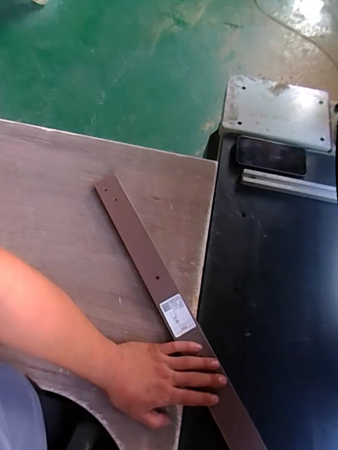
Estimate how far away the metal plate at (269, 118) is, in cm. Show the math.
Edges: (223, 103), (331, 124)
True size across the line of sight ≈ 26.2 cm
Size in pixels = √((331 - 223)² + (124 - 103)²) = 110 px
Focal length ≈ 310 px
Distance from the camera = focal length × true size / size in pixels = 310 × 26.2 / 110 = 73.8 cm
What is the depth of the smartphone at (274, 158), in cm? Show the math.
Edges: (235, 149), (306, 163)
True size across the line of sight ≈ 15.7 cm
Size in pixels = √((306 - 235)² + (163 - 149)²) = 72 px
Distance from the camera = focal length × true size / size in pixels = 310 × 15.7 / 72 = 67.6 cm
